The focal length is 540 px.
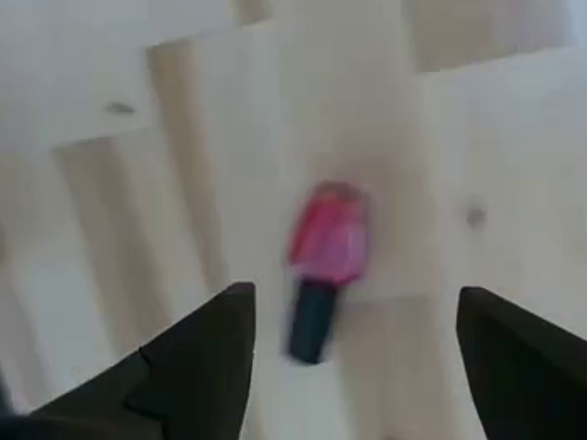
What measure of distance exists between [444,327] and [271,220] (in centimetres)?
7.5

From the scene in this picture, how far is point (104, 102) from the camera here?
7.60 inches

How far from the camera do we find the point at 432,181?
0.603 feet

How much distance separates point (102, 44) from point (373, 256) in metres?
0.121

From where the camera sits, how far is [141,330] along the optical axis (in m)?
0.221

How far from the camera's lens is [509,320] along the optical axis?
87mm

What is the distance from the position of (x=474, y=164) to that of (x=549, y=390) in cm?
11.7

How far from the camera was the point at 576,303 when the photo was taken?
186 mm

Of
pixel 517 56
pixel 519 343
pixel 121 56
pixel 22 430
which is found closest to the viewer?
pixel 22 430

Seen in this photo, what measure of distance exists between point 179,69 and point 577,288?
0.156m

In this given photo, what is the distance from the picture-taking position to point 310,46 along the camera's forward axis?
176mm

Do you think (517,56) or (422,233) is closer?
(517,56)

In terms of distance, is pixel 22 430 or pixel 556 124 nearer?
pixel 22 430

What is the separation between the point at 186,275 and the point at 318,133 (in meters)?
0.076

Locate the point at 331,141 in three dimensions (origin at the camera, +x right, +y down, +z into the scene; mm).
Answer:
(13, -27, 184)

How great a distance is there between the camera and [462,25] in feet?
0.548

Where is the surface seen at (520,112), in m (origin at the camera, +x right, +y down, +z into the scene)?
(0.073, -0.034, 0.171)

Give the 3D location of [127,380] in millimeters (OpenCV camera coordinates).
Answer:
(-20, 20, 67)

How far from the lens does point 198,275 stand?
0.210m

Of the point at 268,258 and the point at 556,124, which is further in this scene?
the point at 268,258

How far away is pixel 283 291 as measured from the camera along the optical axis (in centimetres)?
20.5

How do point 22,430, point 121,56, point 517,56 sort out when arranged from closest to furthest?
point 22,430, point 517,56, point 121,56

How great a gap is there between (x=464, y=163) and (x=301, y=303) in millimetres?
73
